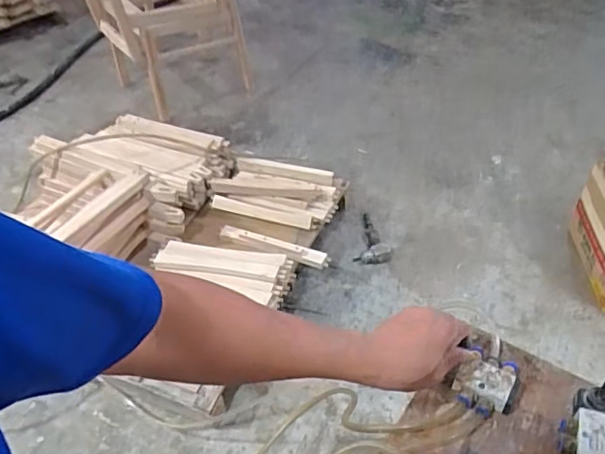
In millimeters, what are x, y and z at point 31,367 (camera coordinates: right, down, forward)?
(-155, 82, 331)

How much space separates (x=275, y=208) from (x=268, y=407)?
747 mm

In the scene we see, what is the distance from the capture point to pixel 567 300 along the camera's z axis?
65.69 inches

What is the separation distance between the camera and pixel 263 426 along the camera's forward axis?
58.92 inches

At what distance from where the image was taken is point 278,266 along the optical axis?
1.655 m

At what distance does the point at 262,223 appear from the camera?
1997 mm

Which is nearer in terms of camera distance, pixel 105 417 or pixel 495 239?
pixel 105 417

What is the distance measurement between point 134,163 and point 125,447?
1.146m

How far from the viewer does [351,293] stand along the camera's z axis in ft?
5.981

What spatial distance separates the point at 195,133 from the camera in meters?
2.241

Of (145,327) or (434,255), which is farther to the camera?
(434,255)

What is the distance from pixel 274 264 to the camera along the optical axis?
65.79 inches

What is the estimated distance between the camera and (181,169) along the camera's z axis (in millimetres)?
2147

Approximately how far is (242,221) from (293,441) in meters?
0.864

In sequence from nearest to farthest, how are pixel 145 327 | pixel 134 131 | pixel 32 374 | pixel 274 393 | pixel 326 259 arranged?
pixel 32 374
pixel 145 327
pixel 274 393
pixel 326 259
pixel 134 131

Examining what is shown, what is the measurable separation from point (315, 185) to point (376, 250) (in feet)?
1.132

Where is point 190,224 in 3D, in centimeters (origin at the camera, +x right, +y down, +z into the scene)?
(-40.5, -0.5, 206.1)

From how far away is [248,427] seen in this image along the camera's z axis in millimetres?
1500

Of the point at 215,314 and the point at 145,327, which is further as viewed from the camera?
the point at 215,314

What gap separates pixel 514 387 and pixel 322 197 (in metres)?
1.428

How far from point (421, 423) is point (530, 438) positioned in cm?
12.9

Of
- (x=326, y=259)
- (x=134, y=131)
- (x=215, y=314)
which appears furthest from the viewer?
(x=134, y=131)

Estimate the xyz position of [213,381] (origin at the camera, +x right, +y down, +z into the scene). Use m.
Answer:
(-0.075, 0.134, 0.470)
